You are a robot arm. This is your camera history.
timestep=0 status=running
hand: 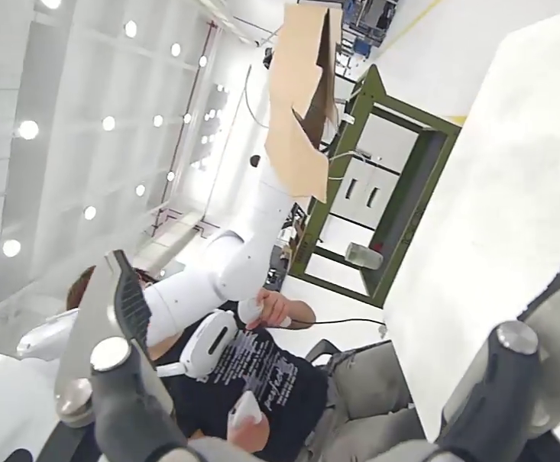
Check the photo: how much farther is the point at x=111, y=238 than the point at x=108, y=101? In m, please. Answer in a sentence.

Taking the point at x=108, y=101 as the reference, the point at x=111, y=238 is farther away by 0.91 m.

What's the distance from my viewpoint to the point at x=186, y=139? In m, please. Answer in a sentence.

The camera is separated from the point at x=186, y=139 by 7.19 m.

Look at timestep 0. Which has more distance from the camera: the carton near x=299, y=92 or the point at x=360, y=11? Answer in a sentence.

Between the point at x=360, y=11 and the carton near x=299, y=92, the object deeper in the scene is the point at x=360, y=11.

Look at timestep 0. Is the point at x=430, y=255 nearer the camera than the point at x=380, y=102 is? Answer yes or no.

yes

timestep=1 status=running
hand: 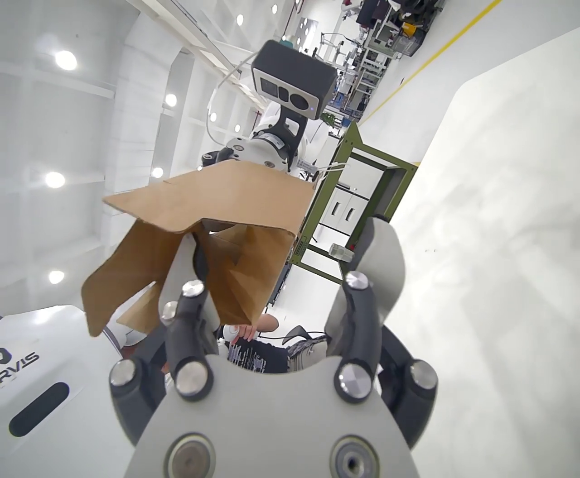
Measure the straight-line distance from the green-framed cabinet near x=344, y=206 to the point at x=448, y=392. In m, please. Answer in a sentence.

Measured point to point, the green-framed cabinet near x=344, y=206 and the point at x=448, y=392 are 1.72 m apart.

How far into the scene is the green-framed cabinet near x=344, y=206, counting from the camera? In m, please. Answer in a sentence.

The photo places the green-framed cabinet near x=344, y=206 at a depth of 1.87 m.

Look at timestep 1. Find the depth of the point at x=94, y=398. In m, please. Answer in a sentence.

The photo places the point at x=94, y=398 at a depth of 0.27 m.

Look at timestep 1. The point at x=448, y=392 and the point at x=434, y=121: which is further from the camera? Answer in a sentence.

Of the point at x=448, y=392 and the point at x=434, y=121, the one farther from the camera is the point at x=434, y=121.

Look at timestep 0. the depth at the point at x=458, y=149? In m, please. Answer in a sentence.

The point at x=458, y=149 is at a depth of 0.67 m.

